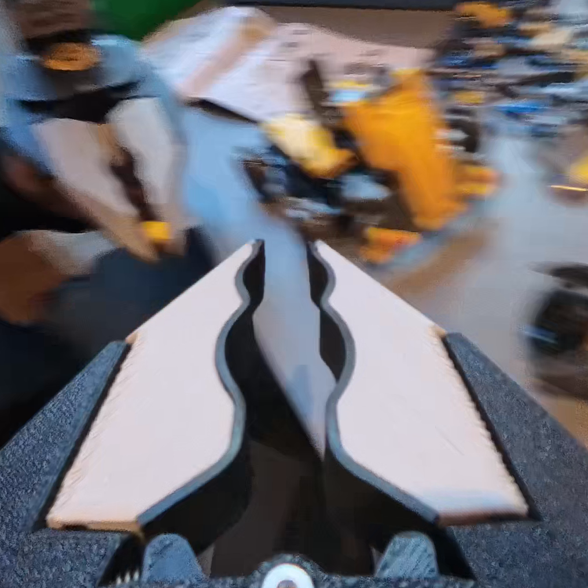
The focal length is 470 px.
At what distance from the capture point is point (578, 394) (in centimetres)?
20.0

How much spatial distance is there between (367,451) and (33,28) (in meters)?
0.295

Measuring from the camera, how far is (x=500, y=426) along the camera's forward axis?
77 millimetres

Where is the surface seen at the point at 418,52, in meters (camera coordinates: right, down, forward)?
(0.105, -0.203, 0.394)

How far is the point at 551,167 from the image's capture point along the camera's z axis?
0.269m

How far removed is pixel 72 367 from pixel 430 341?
1.228 feet

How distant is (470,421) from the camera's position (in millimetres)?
78

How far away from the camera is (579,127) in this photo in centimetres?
27.8

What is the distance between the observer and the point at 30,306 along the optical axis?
44.30 inches

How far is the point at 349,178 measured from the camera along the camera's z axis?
265 millimetres

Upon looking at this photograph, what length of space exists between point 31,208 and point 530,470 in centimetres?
37.8

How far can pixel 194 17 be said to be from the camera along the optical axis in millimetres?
576

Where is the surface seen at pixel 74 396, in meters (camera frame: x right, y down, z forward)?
(-0.038, 0.018, 0.081)

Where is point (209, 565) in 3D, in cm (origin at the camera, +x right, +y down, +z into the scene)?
(-4.7, 14.9, 25.5)

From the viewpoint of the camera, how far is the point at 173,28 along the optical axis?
57.8 centimetres
